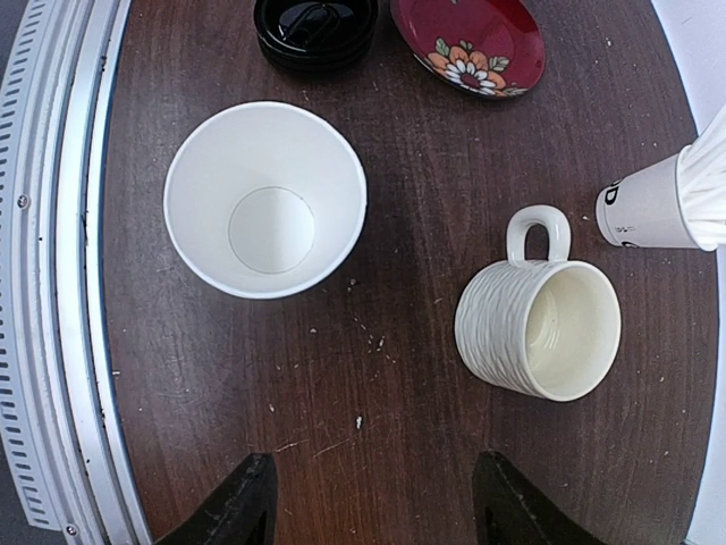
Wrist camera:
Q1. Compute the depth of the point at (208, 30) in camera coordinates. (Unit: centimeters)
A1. 25.7 cm.

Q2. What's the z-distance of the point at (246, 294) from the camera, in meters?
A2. 0.153 m.

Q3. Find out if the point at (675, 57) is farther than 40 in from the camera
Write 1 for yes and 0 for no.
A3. 0

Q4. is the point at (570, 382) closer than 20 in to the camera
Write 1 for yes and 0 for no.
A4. 1

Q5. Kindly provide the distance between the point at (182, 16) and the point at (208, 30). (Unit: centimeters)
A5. 3.2 cm.

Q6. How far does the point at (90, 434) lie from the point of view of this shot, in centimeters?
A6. 22.3 cm.

